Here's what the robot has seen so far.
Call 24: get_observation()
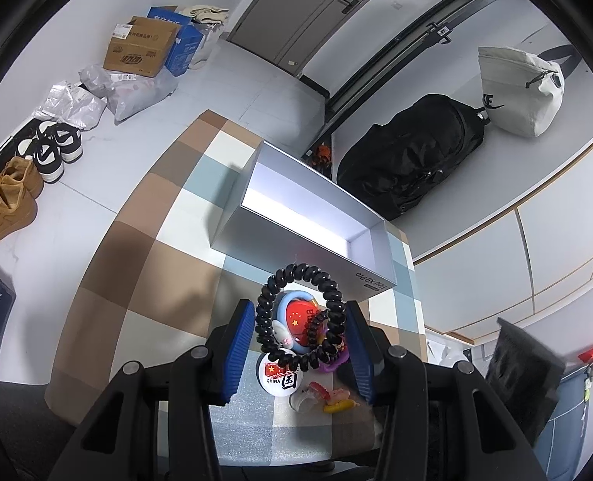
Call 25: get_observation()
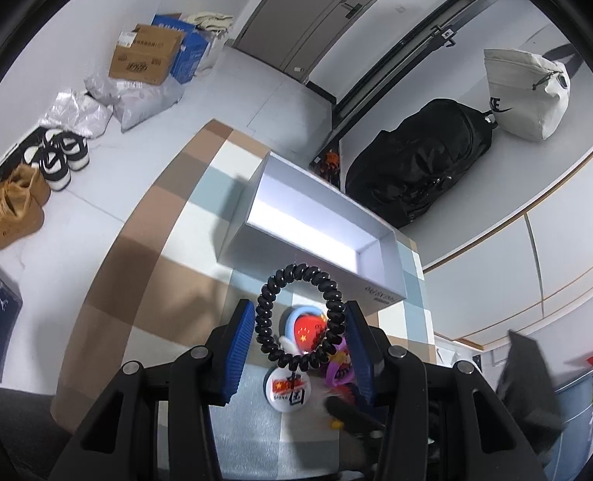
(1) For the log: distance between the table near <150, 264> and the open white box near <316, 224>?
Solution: The estimated distance from the open white box near <316, 224> to the table near <150, 264> is 19 cm.
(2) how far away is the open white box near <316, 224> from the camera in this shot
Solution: The camera is separated from the open white box near <316, 224> by 28 cm.
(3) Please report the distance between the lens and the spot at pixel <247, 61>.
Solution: In camera coordinates, the spot at pixel <247, 61> has a depth of 163 cm.
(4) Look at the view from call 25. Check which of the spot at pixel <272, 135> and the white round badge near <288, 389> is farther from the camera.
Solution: Comparing how far the spot at pixel <272, 135> and the white round badge near <288, 389> are from the camera, the farther is the spot at pixel <272, 135>.
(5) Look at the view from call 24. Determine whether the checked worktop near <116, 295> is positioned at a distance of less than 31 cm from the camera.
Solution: Yep.
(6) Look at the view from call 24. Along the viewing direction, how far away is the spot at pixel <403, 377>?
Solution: The spot at pixel <403, 377> is at a depth of 6 cm.
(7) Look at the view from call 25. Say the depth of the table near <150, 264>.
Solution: The table near <150, 264> has a depth from the camera of 16 cm.
